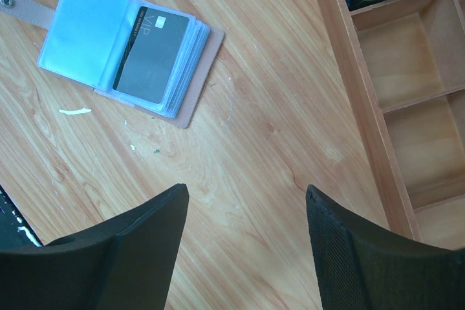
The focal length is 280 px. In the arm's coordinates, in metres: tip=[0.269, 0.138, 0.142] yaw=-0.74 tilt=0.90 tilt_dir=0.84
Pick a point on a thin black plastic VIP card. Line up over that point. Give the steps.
Thin black plastic VIP card: at (157, 35)
Spot straight below the gripper: (251, 177)
Gap right in the picture ≈ -0.087 m
Gap up in the picture ≈ 0.135 m
Picture right, in the arm's axes = (cos(yaw), sin(yaw)) = (cos(-0.74), sin(-0.74)) = (0.738, -0.674)
Picture up, in the arm's axes = (-sin(yaw), cos(yaw)) = (0.674, 0.738)
Move = gap right × picture right + gap up × picture up = -0.087 × (0.738, -0.674) + 0.135 × (0.674, 0.738) = (0.027, 0.158) m
Goal = tip + move = (0.269, 0.138) + (0.027, 0.158) = (0.296, 0.296) m
Distance to move = √(0.027² + 0.158²) = 0.160 m
Already lined up (within 0.02 m)? 0.160 ≥ 0.02, so no
